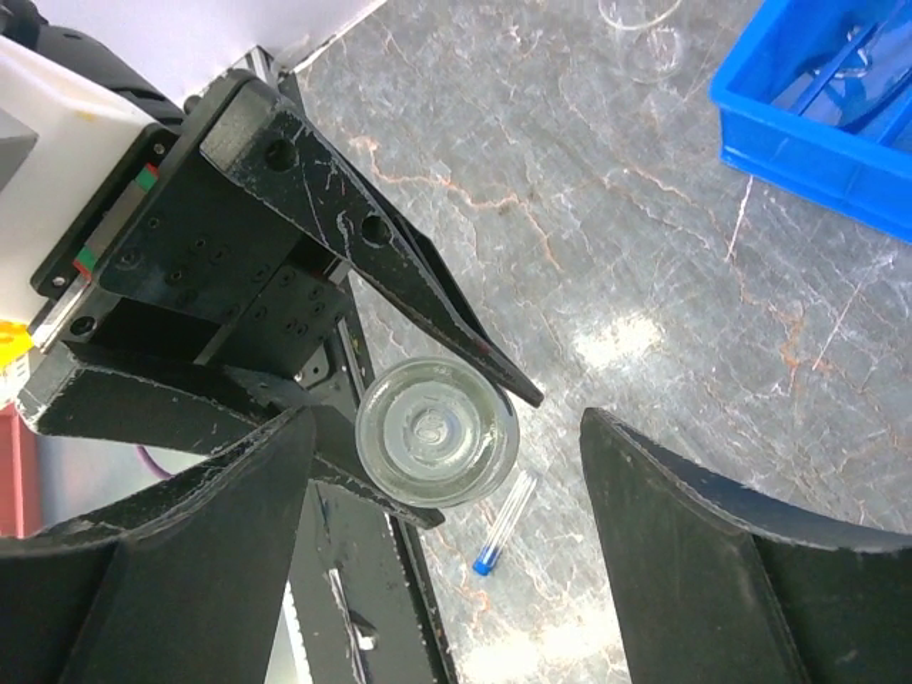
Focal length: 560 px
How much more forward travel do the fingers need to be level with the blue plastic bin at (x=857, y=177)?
19.0 cm

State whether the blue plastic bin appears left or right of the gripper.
right

